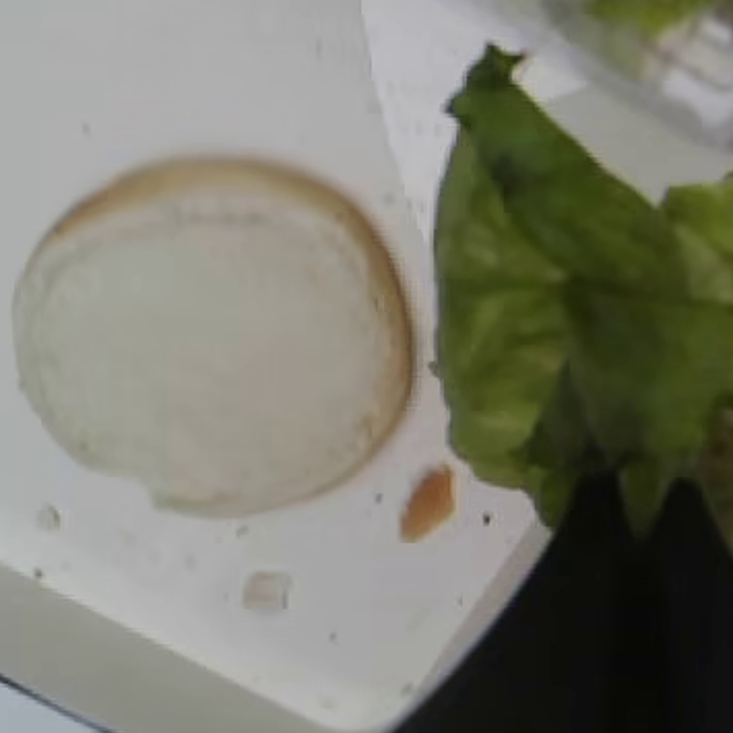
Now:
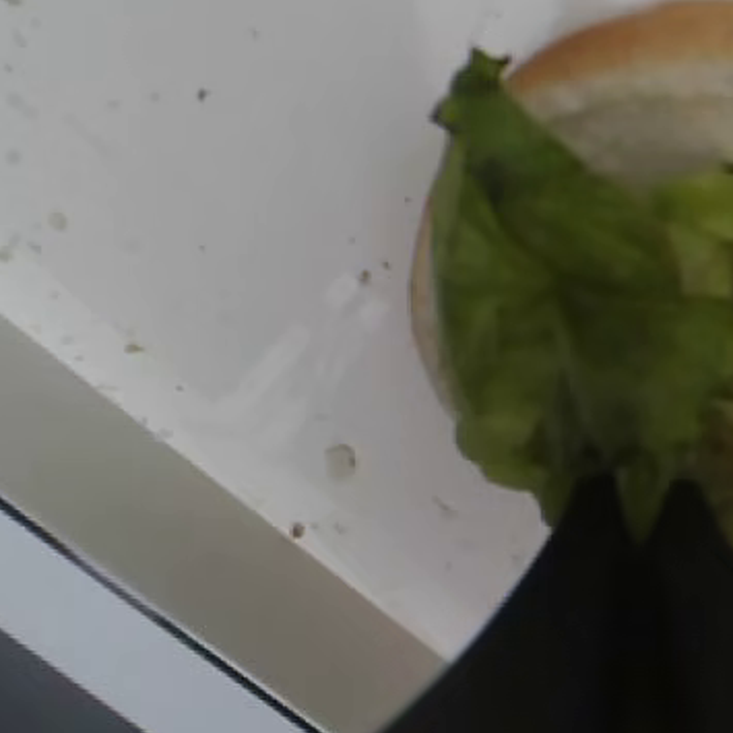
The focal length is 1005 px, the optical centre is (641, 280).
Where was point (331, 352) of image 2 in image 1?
[18, 447]
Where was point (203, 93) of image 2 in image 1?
out of view
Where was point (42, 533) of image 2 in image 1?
out of view
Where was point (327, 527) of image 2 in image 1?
[61, 573]
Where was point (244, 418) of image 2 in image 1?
out of view
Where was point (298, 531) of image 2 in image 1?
[43, 581]
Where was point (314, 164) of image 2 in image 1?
out of view
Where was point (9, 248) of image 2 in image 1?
out of view
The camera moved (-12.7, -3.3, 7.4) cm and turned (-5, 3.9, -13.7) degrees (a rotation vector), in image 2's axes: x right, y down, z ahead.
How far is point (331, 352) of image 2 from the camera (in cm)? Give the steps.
In image 1: (18, 447)
Lens distortion: small
Corrected for the turn = (18, 447) rotated by (5, -3.9, 13.7) degrees = (-90, 198)
Disparity in x = -90 - 331 = -421 px
Pixels from centre = -90 - 641 = -731 px
Depth = (focal length * move right - pixels from centre * move ahead) / disparity = (1005 * (-12.7) - (-731) * 7.4) / (-421) = (-12763.5 - (-5409.4)) / (-421) = -7354.1 / (-421) = 17.5 cm
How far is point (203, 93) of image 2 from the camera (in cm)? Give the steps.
In image 1: out of view, so can't triangulate
Estimated depth ~ 16.3 cm
